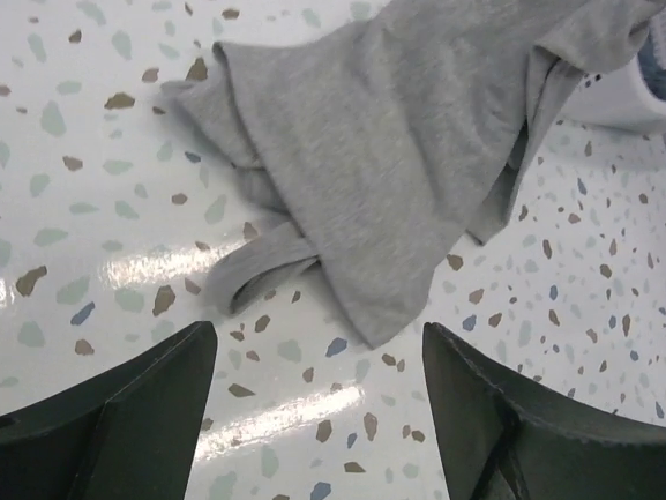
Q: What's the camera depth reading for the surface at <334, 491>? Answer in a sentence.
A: The camera sees the surface at <334, 491> at a depth of 0.320 meters.
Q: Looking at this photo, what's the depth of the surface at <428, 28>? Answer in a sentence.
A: In camera coordinates, the surface at <428, 28> has a depth of 0.344 meters.
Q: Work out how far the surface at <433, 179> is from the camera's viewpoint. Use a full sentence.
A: The distance between the camera and the surface at <433, 179> comes out to 0.368 meters.
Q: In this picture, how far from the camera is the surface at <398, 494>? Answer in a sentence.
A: The camera sees the surface at <398, 494> at a depth of 0.342 meters.
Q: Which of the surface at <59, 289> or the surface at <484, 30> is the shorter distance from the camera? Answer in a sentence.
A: Comparing the surface at <59, 289> and the surface at <484, 30>, the smaller distance from the camera belongs to the surface at <59, 289>.
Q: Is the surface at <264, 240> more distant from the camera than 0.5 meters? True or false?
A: false
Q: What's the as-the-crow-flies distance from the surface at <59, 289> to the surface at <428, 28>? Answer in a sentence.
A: Measured in 3D, the distance from the surface at <59, 289> to the surface at <428, 28> is 0.314 meters.
